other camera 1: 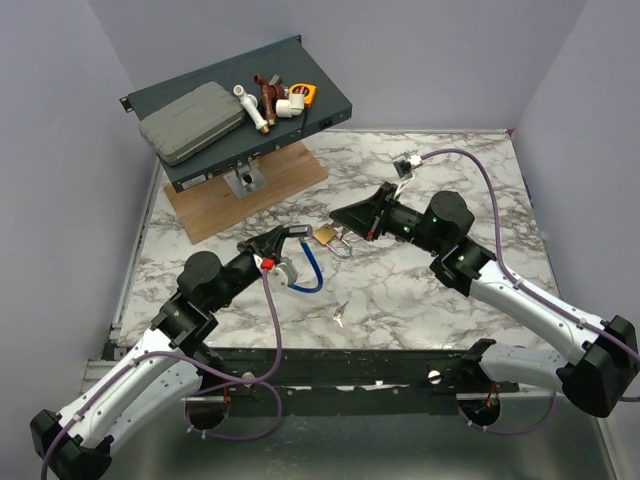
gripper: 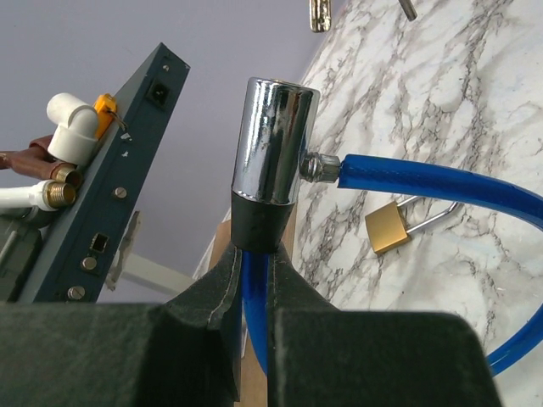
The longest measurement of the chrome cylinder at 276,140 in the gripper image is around 1.5 inches.
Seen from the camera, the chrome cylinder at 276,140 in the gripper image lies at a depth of 4.1 inches.
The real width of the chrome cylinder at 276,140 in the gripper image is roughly 0.9 inches.
